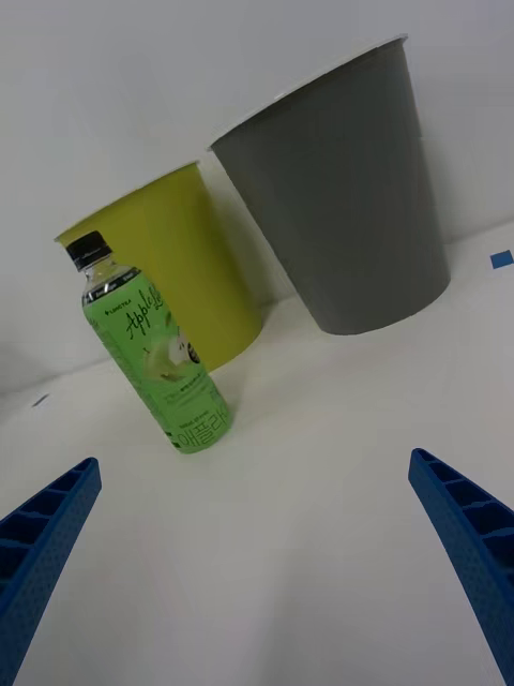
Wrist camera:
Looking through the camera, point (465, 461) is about 9.5 inches away.
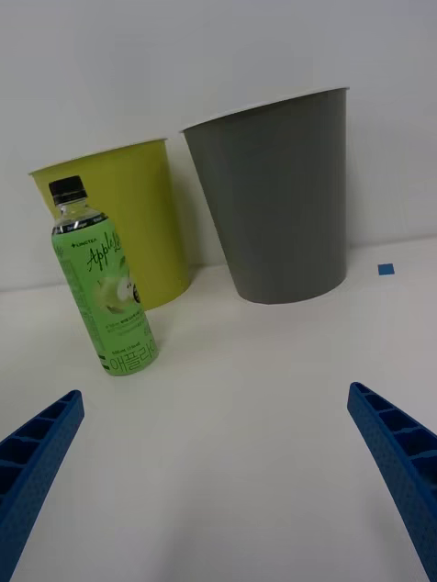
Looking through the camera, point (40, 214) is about 27.7 inches away.
